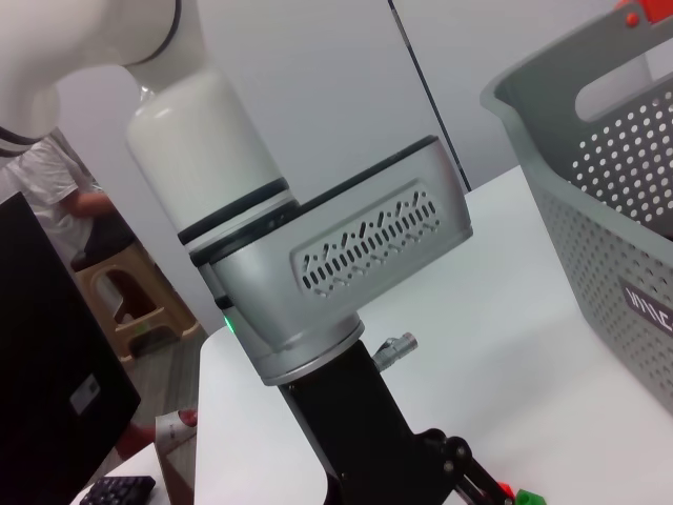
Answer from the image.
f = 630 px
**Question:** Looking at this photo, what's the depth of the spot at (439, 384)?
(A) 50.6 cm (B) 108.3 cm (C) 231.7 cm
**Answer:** A

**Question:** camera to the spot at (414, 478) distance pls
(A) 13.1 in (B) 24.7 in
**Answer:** A

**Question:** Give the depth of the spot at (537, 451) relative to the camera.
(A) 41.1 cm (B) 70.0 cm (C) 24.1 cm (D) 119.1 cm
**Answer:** A

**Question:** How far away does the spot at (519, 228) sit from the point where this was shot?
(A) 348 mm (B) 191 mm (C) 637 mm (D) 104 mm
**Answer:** C

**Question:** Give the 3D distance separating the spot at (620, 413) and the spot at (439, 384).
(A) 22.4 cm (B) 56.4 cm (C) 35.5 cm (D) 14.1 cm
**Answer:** D

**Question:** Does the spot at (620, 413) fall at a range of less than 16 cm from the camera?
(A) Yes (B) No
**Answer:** B

